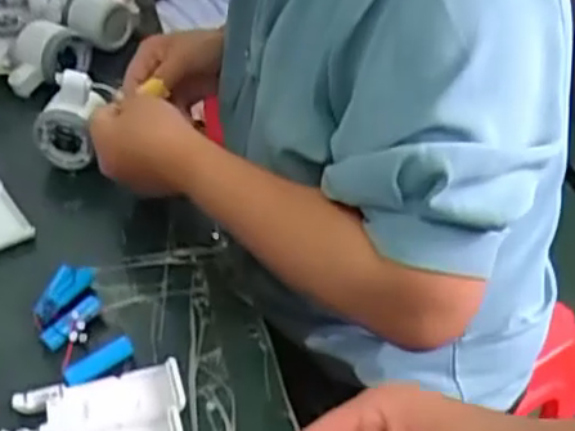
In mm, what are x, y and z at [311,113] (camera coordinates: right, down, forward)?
(17, -72, 575)

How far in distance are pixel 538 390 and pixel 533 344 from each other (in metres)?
0.27

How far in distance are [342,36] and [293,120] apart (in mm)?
90

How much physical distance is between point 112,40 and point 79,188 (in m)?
0.24

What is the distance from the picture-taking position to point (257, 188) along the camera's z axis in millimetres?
558

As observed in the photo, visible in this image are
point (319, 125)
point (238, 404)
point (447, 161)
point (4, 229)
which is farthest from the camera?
point (4, 229)

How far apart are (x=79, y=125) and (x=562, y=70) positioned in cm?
40.2

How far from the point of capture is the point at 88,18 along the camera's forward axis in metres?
0.88

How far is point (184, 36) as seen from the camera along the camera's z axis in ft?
2.38

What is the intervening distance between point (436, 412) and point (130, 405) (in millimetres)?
258

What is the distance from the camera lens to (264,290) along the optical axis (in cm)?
73.5

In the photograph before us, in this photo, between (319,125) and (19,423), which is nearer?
(19,423)

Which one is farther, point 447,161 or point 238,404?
point 238,404

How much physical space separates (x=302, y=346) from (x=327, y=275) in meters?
0.25

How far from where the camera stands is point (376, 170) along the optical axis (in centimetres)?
50.4

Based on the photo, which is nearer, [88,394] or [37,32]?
[88,394]

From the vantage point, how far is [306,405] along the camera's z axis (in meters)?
0.76

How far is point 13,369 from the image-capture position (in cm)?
60.8

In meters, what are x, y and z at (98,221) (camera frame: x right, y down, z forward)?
(-0.159, 0.006, 0.687)

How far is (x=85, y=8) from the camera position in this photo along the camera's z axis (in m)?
0.88

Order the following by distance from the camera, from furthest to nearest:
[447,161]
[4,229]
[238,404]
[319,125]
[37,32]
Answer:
[37,32] → [4,229] → [319,125] → [238,404] → [447,161]

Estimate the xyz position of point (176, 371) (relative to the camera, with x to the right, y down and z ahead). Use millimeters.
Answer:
(-74, 104, 540)

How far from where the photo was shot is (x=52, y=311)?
1.884 feet
